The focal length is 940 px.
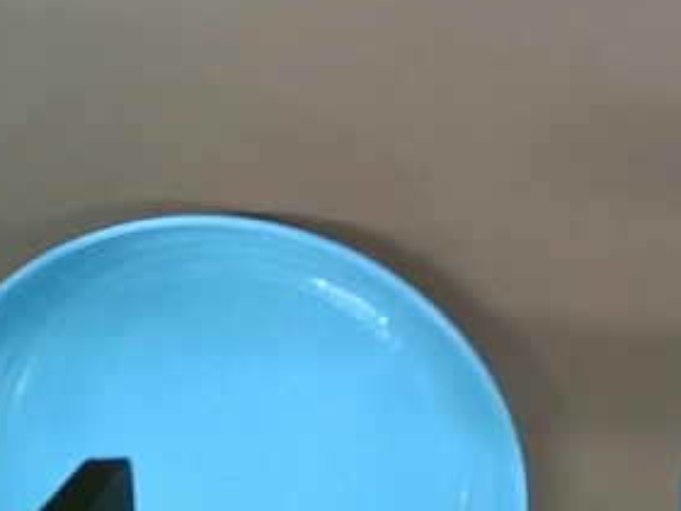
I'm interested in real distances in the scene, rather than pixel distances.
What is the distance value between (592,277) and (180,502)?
163mm

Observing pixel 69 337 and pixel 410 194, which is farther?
pixel 69 337

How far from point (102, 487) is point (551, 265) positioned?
190mm

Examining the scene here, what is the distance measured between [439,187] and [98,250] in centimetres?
11.0

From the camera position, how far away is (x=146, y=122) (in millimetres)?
308

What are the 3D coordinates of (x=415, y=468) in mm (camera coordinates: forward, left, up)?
(331, -27, -72)

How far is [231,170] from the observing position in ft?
1.016

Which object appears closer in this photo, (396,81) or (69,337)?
(396,81)

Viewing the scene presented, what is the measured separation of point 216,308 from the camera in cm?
32.2

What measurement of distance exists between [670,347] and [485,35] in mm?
122

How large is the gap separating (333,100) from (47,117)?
92mm

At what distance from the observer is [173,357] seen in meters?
0.330

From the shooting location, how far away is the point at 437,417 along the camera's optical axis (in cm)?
32.3

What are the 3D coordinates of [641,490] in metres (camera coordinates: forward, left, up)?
(0.328, -0.105, -0.082)

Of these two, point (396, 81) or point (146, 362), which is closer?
point (396, 81)

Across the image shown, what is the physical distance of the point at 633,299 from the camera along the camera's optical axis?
30.5cm

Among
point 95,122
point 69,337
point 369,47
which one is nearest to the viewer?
point 369,47

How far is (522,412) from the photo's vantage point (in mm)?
324

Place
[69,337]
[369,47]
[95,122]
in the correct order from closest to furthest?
[369,47], [95,122], [69,337]

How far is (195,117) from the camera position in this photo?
0.305 m

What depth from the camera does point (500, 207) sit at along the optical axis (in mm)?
301

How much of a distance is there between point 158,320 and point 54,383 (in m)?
0.043

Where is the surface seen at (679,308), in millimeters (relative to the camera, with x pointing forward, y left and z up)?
(303, -113, -18)
